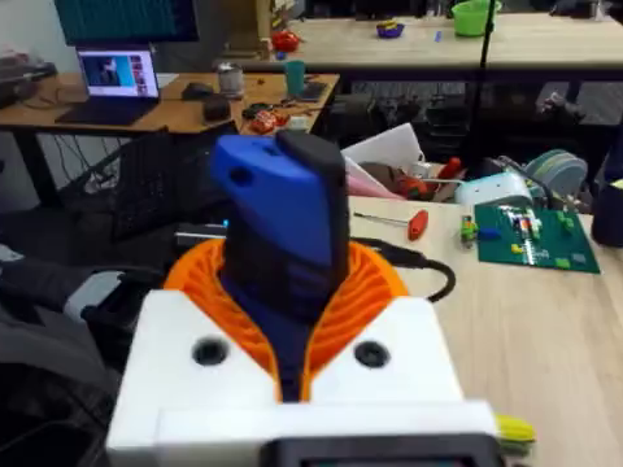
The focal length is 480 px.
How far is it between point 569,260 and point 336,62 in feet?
5.27

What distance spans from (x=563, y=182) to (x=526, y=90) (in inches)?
62.01

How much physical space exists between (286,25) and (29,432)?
7.446ft

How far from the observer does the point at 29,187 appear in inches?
100.28

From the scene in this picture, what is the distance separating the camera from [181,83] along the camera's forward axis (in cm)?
192.4

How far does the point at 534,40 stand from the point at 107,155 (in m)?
2.57

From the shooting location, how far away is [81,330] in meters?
0.39

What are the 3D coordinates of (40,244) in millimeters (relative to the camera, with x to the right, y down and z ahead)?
(-991, 41, 1673)

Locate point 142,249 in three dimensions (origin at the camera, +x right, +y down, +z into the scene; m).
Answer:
(-0.837, 0.080, 2.292)

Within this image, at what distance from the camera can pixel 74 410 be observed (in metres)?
1.57

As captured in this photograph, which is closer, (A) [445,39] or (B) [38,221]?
(B) [38,221]

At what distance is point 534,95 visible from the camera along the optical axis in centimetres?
240.7

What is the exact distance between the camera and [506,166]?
1044 millimetres

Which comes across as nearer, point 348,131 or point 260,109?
point 260,109

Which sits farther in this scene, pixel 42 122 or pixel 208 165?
pixel 42 122

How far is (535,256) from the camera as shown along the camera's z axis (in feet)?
2.40

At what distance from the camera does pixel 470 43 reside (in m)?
2.22

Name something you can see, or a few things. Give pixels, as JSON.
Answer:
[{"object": "screwdriver", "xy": [279, 206]}]
